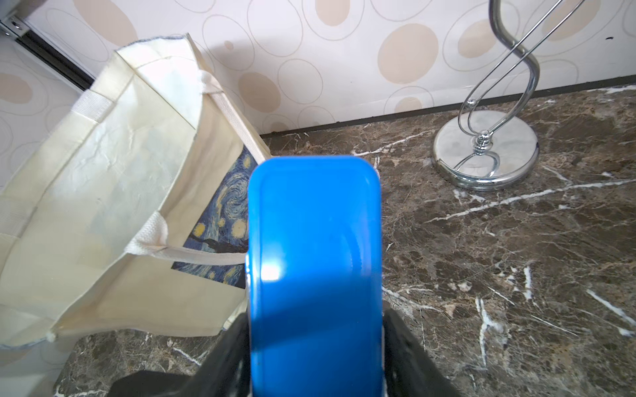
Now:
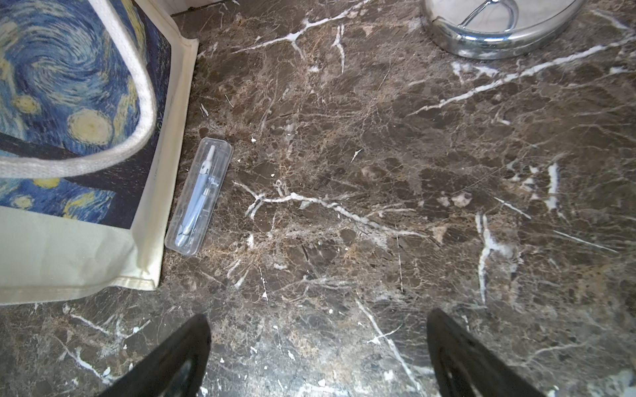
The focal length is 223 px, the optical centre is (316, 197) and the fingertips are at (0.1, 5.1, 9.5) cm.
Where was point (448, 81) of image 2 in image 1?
[451, 202]
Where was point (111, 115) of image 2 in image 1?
[247, 220]
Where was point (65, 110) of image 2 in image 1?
[232, 222]
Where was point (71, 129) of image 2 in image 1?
[232, 231]
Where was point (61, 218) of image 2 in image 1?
[221, 283]
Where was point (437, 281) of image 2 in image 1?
[450, 346]
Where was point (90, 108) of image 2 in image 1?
[240, 218]
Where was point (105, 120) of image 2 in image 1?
[244, 223]
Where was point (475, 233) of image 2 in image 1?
[476, 312]
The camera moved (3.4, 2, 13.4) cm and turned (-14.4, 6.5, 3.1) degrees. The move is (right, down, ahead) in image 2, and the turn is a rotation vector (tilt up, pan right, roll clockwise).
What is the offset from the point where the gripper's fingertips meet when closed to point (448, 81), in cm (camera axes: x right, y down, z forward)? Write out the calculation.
Match in image 1: (451, 202)
Lens distortion: small, but non-square pixels can throw off triangulation
Depth by eye ≈ 23.6 cm
Right of the camera ≈ 14.0 cm
Down from the camera ≈ -11.4 cm
From the fingertips = (right, down, depth) − fingertips = (14.0, -11.4, 23.6) − (0.1, 5.1, 9.5) = (13.9, -16.5, 14.1) cm
Between the fingers? no
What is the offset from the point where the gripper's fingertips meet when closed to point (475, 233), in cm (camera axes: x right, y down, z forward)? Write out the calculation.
Match in image 1: (476, 312)
Lens distortion: small
Without the rotation = (476, 312) rotated by (14.4, -6.5, -3.1) degrees = (433, 236)
Disparity in x = 433 − 475 = -42 px
Pixels from centre = 433 − 316 = 117 px
Depth = (focal length × move right − pixels from centre × move ahead) ÷ disparity = (223 × 3.4 − 117 × 13.4) ÷ (-42) = (758.2 − 1567.8) ÷ (-42) = -809.6 ÷ (-42) = 19.3 cm
Right of the camera = (x − centre x) × depth ÷ focal length = (475 − 316) × 19.3 ÷ 223 = 13.8 cm
Down from the camera = (y − centre y) × depth ÷ focal length = (233 − 197) × 19.3 ÷ 223 = 3.1 cm
From the fingertips = (right, down, depth) − fingertips = (13.8, 3.1, 19.3) − (0.1, 5.1, 9.5) = (13.7, -2.0, 9.8) cm
Between the fingers? no
